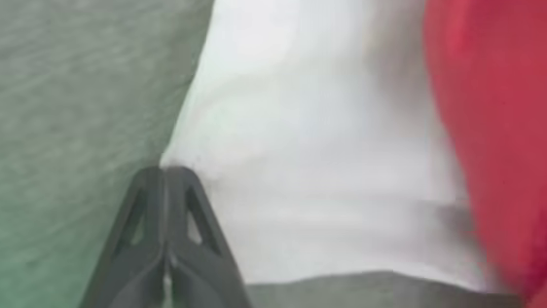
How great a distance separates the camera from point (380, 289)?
12.0 centimetres

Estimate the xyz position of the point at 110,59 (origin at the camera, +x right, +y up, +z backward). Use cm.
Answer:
(-3.3, 1.9, -9.3)

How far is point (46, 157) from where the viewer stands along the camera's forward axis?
91 millimetres

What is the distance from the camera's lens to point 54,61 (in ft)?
0.295

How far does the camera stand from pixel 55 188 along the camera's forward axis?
93mm

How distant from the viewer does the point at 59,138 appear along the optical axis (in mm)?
92

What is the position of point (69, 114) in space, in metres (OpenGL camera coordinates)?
(-0.041, 0.008, -0.092)

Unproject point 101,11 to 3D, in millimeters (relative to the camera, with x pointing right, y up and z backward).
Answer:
(-35, 29, -92)

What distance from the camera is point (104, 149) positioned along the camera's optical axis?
0.095m

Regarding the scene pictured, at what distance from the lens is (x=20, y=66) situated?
88mm

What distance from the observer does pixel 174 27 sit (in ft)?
0.318

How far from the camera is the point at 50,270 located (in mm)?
94
